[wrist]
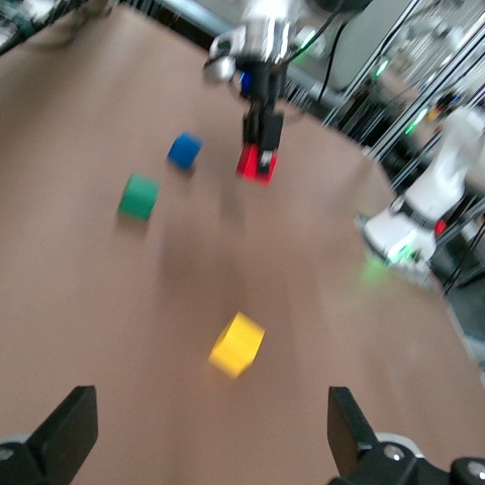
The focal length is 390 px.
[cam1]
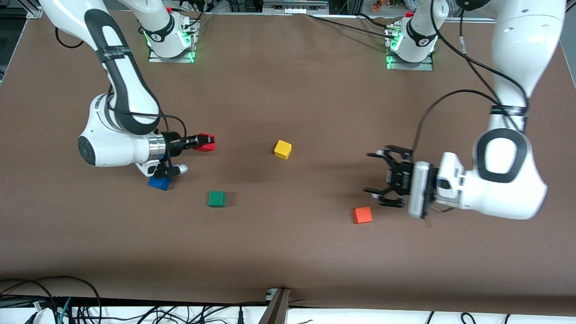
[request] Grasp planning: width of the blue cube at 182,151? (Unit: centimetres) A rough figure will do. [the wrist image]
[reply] Approx. 5 cm
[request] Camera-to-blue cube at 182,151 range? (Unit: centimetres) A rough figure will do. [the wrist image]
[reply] Approx. 81 cm
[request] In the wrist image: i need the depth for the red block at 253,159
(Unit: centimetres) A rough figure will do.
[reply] Approx. 65 cm
